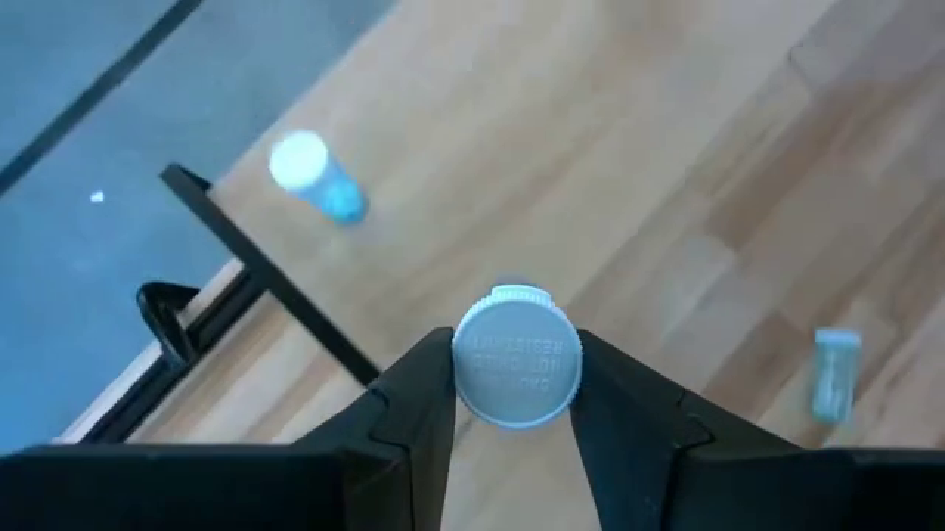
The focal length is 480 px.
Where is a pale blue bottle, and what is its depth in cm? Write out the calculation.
Pixel: (306, 170)
Edge pixels: (299, 197), (339, 165)
Size in pixels = √((339 - 299)² + (197 - 165)²) = 51 px
Actual size ≈ 2.3 cm
Depth = focal length × actual size / size in pixels = 480 × 2.3 / 51 = 21.6 cm
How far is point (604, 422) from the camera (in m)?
0.082
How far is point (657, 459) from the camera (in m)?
0.066
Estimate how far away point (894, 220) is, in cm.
37.3
